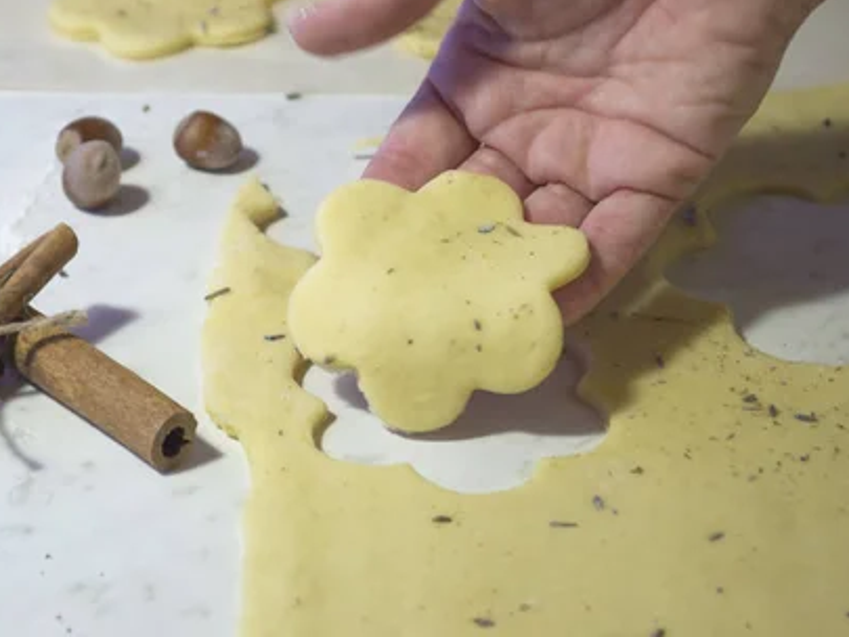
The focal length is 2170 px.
the flower-shaped dough cookie @ (434,294) depth estimate ... 19.3 inches.
sensor-to-point at (372,353) distance ... 19.1 inches.
the bundle of cinnamon sticks @ (28,355) z-depth ... 20.3 inches.
range to the point at (749,455) ... 19.2 inches.
measured distance the bundle of cinnamon sticks @ (28,355) to the flower-shaped dough cookie @ (434,294) ... 3.9 inches.
the point at (546,9) z-depth ... 20.9 inches.
lens-to-point at (726,227) distance ... 22.3 inches.
